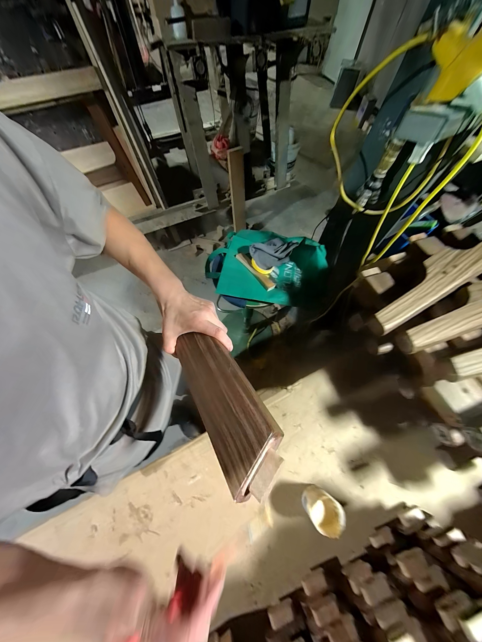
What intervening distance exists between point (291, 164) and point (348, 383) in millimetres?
2245

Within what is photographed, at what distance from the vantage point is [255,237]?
811mm

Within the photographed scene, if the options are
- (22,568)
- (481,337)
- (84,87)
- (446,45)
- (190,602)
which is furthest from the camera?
(84,87)

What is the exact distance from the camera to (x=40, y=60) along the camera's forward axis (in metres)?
1.045

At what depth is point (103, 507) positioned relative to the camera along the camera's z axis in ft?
1.562

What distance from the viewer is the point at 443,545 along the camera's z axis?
0.373 metres

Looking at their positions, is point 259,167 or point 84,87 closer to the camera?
point 84,87

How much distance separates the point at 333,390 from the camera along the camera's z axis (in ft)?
1.839

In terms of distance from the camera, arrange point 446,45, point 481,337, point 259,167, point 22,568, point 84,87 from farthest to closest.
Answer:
point 259,167
point 84,87
point 481,337
point 446,45
point 22,568

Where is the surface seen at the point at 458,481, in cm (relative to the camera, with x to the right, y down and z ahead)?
(52.7, 38.8, 49.5)

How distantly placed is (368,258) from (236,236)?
0.478 m

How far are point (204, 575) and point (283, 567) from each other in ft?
1.194

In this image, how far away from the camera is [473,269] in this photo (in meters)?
0.462

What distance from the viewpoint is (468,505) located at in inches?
18.99

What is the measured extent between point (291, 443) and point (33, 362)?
535mm

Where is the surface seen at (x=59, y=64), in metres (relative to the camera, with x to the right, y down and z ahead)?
(-0.938, -1.329, 1.058)

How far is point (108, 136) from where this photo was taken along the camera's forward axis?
125.3cm

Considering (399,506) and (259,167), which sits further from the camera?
(259,167)

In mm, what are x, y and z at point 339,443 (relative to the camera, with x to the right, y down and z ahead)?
(253, 314, 524)

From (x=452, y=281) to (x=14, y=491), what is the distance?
81.2 centimetres

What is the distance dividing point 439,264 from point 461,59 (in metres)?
0.331

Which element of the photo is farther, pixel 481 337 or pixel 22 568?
pixel 481 337

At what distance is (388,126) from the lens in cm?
46.2
